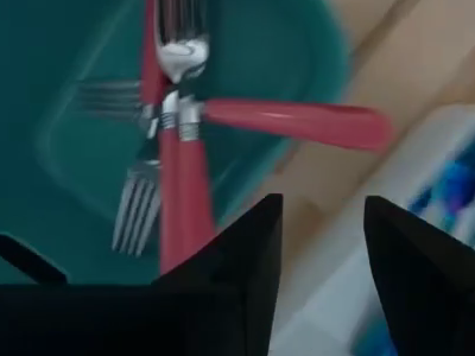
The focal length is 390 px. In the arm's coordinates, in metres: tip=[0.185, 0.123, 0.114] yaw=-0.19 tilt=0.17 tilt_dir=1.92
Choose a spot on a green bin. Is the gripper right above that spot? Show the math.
Green bin: at (8, 87)
Spot straight below the gripper: (332, 138)
Gap right in the picture ≈ -0.170 m
Gap up in the picture ≈ 0.035 m
Picture right, in the arm's axes = (cos(yaw), sin(yaw)) = (cos(-0.19), sin(-0.19)) = (0.982, -0.189)
Picture up, in the arm's axes = (-sin(yaw), cos(yaw)) = (0.189, 0.982)
Move = gap right * picture right + gap up * picture up = -0.170 * (0.982, -0.189) + 0.035 * (0.189, 0.982) = (-0.160, 0.067) m
New position = tip + move = (0.185, 0.123) + (-0.160, 0.067) = (0.025, 0.190) m
Length of the move = sqrt((-0.160)^2 + 0.067^2) = 0.173 m
Lined up (within 0.02 m)? 0.173 >= 0.02, so no
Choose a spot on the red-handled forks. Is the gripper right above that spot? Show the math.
Red-handled forks: at (176, 139)
Spot straight below the gripper: (332, 138)
Gap right in the picture ≈ -0.085 m
Gap up in the picture ≈ 0.005 m
Picture right, in the arm's axes = (cos(yaw), sin(yaw)) = (cos(-0.19), sin(-0.19)) = (0.982, -0.189)
Picture up, in the arm's axes = (-sin(yaw), cos(yaw)) = (0.189, 0.982)
Move = gap right * picture right + gap up * picture up = -0.085 * (0.982, -0.189) + 0.005 * (0.189, 0.982) = (-0.083, 0.021) m
New position = tip + move = (0.185, 0.123) + (-0.083, 0.021) = (0.102, 0.144) m
Length of the move = sqrt((-0.083)^2 + 0.021^2) = 0.086 m
Lined up (within 0.02 m)? 0.086 >= 0.02, so no
